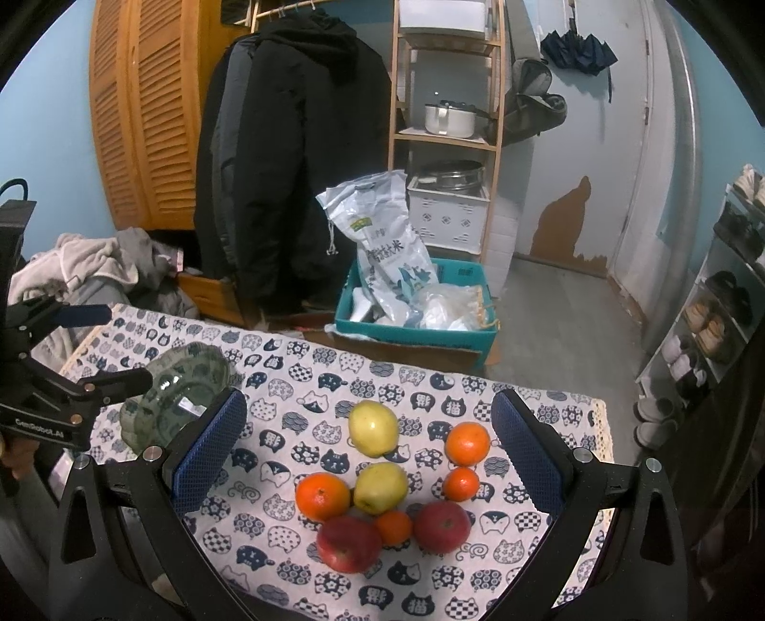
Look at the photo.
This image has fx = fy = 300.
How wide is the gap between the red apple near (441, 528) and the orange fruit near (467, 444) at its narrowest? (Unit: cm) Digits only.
6.7
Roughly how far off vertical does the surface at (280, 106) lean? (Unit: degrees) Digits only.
18
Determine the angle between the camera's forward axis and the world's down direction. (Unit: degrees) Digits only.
50
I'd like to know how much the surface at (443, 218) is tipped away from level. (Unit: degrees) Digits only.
90
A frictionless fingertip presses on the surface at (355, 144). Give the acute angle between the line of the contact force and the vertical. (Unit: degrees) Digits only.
71
